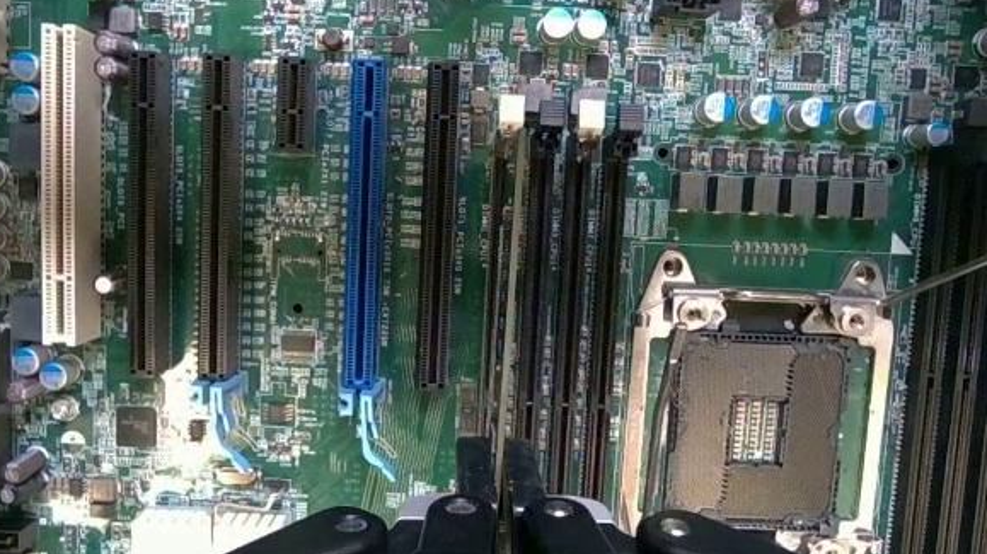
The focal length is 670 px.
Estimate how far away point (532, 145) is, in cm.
18.5
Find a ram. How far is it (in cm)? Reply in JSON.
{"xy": [502, 295], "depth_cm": 19.1}
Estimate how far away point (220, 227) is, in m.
0.183
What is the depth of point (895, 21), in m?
0.186
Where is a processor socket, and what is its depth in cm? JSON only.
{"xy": [764, 416], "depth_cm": 19.4}
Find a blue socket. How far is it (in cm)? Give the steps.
Position in the image: (365, 229)
Opposite edges: (360, 391), (370, 57)
Size in the image = sqrt((370 - 360)^2 + (391 - 57)^2) = 334 px
Actual size: about 9.0 cm
Distance = focal length * actual size / size in the image = 670 * 9.0 / 334 = 18.1 cm
